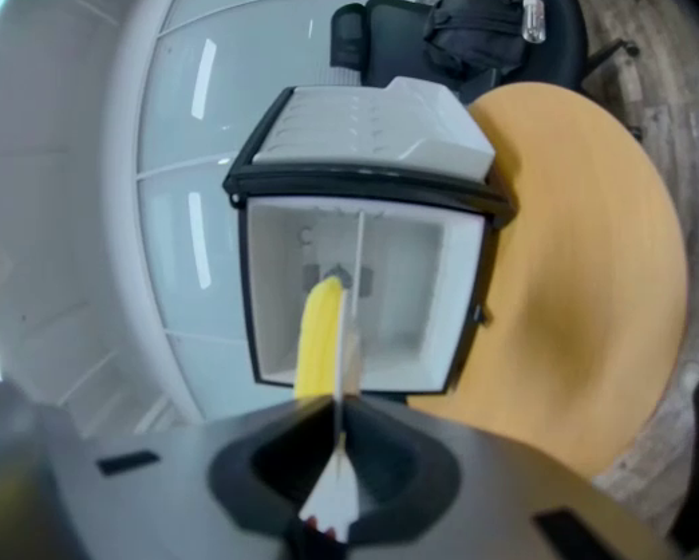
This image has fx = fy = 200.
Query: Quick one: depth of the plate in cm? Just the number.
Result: Not in this picture
